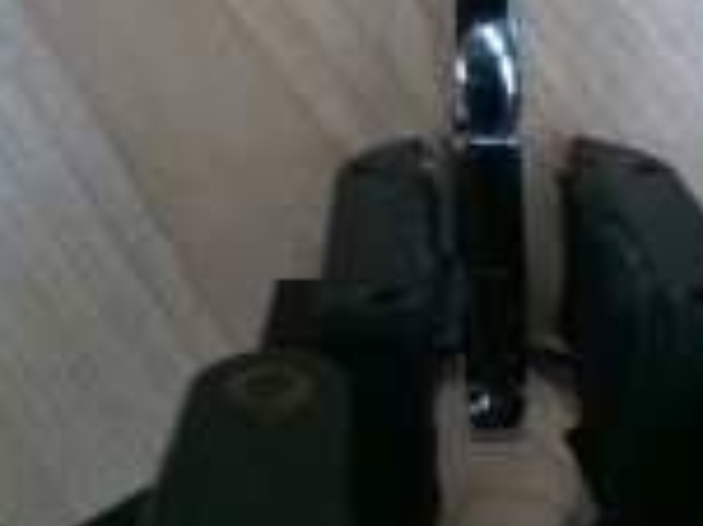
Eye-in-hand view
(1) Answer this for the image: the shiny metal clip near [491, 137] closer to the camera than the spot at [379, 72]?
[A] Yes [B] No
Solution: A
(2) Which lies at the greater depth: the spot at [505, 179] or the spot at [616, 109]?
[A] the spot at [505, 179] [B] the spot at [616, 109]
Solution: B
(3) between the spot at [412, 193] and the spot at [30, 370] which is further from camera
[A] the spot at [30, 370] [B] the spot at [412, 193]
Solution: A
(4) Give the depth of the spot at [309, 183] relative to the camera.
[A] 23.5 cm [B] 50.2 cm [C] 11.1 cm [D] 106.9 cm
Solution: C
